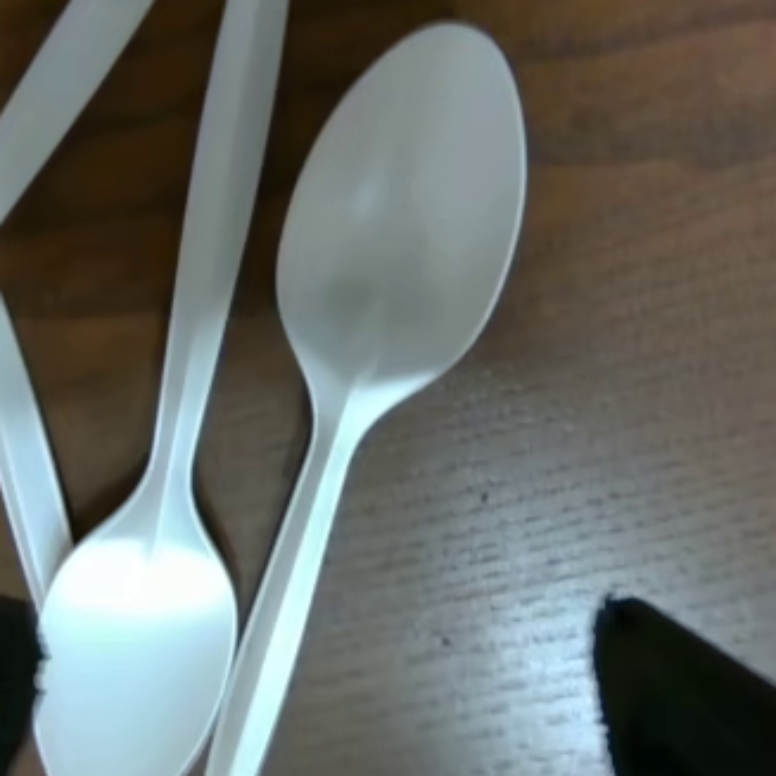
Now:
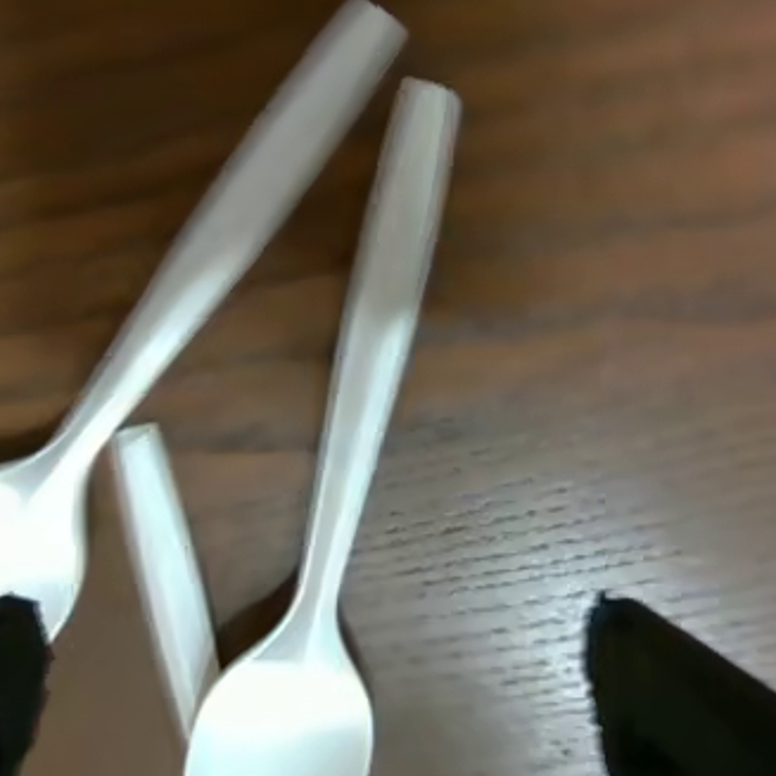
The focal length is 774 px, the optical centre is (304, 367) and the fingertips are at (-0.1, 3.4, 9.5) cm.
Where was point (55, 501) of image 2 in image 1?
out of view
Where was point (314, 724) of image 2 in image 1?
[171, 611]
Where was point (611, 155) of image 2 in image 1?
out of view
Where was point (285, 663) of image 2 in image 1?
[137, 541]
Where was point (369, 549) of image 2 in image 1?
[227, 421]
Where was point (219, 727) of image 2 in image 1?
[71, 611]
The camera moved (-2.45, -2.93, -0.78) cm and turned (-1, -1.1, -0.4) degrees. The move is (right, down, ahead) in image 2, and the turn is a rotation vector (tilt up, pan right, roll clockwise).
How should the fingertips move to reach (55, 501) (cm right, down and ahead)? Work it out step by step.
Same point in image 1: out of view, so can't triangulate
Depth ≈ 15.0 cm
Right of the camera = (x - centre x) × depth / focal length = (55 - 304) × 15.0 / 774 = -4.8 cm
Down from the camera = (y - centre y) × depth / focal length = (501 - 367) × 15.0 / 774 = 2.6 cm
Offset = (right, down, depth) - fingertips = (-4.8, 2.6, 15.0) - (-0.1, 3.4, 9.5) = (-4.7, -0.8, 5.5) cm
Is that point where the fingertips would close? no
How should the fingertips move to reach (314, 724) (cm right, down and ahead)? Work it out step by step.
Same point in image 1: (171, 611)
Lens distortion: small
Corrected for the turn = (171, 611) rotated by (1, 1.1, 0.4) degrees = (185, 595)
Disparity in x = 185 - 314 = -129 px
Pixels from centre = 185 - 304 = -119 px
Depth = (focal length × move right - pixels from centre × move ahead) / disparity = (774 × (-2.45) - (-119) × (-0.78)) / (-129) = (-1896.3 - 92.82) / (-129) = -1989.12 / (-129) = 15.4 cm
Right of the camera = (x - centre x) × depth / focal length = (314 - 304) × 15.4 / 774 = 0.2 cm
Down from the camera = (y - centre y) × depth / focal length = (724 - 367) × 15.4 / 774 = 7.1 cm
Offset = (right, down, depth) - fingertips = (0.2, 7.1, 15.4) - (-0.1, 3.4, 9.5) = (0.3, 3.7, 5.9) cm
Is that point where the fingertips would close? no
